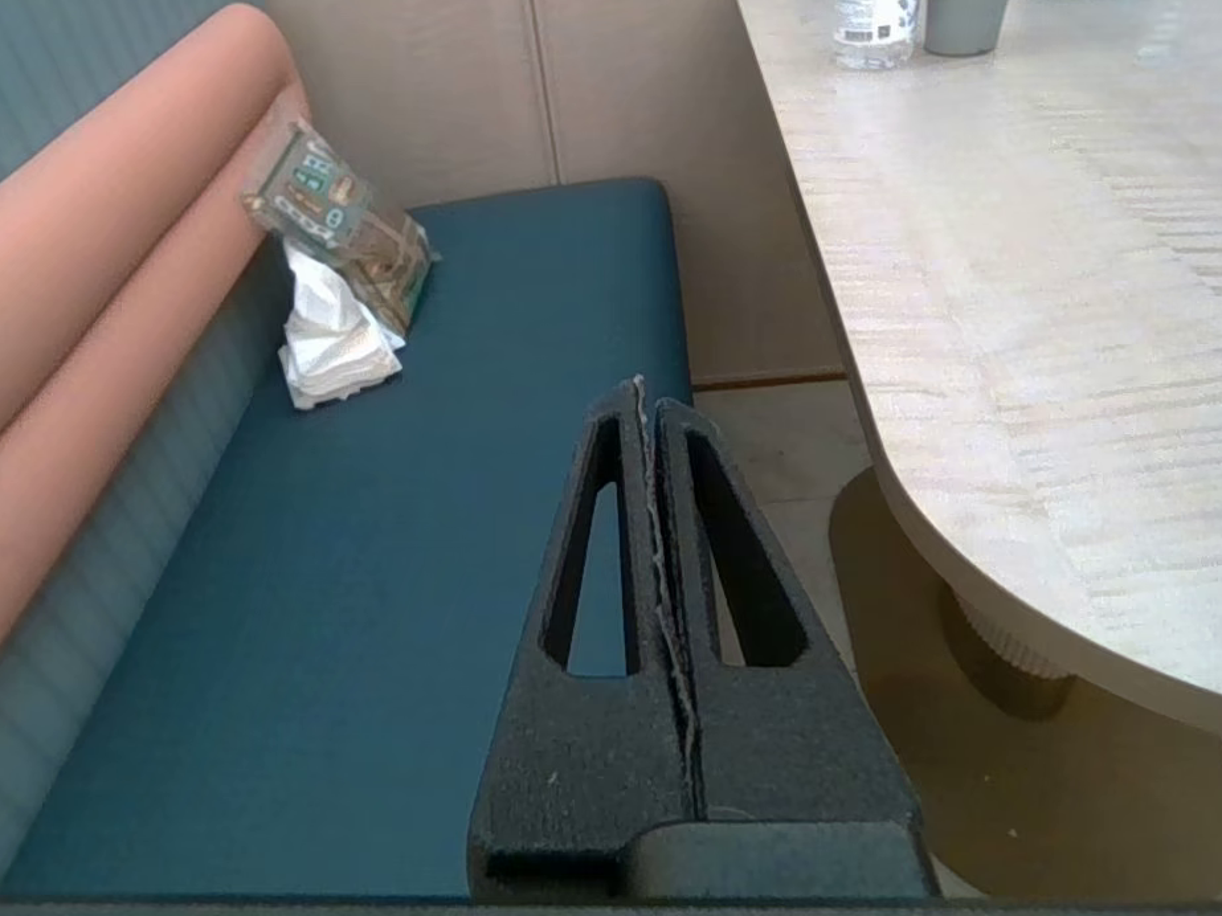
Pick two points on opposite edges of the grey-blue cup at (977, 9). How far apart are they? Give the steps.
True span: about 6.4 cm
Edge pixels: (926, 8), (1005, 10)
Apparent span = sqrt((1005 - 926)^2 + (10 - 8)^2) = 79 px
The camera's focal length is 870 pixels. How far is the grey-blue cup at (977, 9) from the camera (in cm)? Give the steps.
Distance = focal length * true span / apparent span = 870 * 6.4 / 79 = 70.5 cm
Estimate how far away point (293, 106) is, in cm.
112.7
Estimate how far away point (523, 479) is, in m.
0.859
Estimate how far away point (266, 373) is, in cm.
108.1
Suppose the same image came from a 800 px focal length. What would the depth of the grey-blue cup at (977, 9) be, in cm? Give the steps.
Distance = focal length * true span / apparent span = 800 * 6.4 / 79 = 64.8 cm
